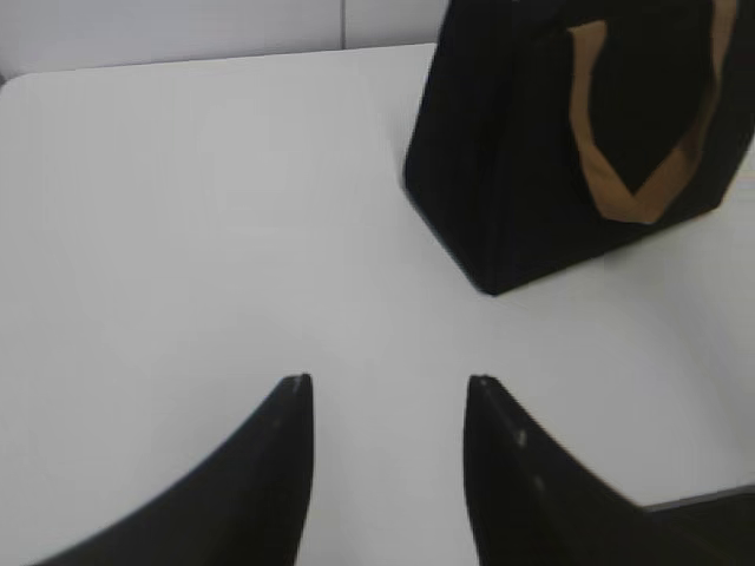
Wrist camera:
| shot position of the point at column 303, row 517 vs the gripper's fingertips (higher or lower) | Lower |
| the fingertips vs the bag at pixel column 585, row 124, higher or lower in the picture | Lower |
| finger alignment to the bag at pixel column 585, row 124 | Right 0.128 m, up 0.025 m |
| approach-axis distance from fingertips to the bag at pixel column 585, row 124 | 0.280 m |
